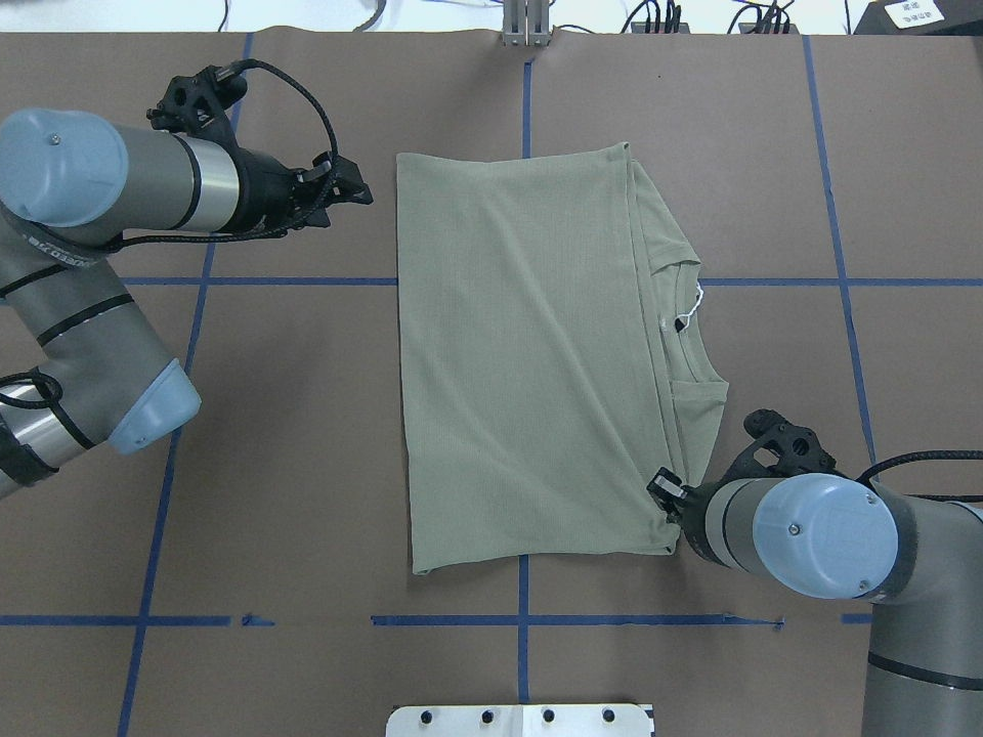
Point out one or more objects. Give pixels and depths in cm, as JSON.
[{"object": "aluminium frame post", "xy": [524, 23], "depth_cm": 99.0}]
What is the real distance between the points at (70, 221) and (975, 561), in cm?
64.5
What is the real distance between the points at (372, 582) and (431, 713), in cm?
14.6
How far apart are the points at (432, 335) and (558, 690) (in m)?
0.417
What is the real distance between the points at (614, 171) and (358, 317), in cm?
37.9
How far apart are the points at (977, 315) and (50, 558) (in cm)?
110.9
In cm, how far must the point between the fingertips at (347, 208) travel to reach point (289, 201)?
13.2
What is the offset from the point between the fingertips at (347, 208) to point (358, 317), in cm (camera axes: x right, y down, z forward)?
-1.8, 10.9, 11.8
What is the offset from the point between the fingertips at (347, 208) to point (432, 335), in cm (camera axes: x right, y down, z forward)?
7.7, 13.2, 8.9
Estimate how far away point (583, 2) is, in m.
1.203
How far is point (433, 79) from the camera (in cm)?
101.6
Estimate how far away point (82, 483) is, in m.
0.800
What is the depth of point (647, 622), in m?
0.759
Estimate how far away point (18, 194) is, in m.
0.469
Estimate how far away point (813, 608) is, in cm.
76.5
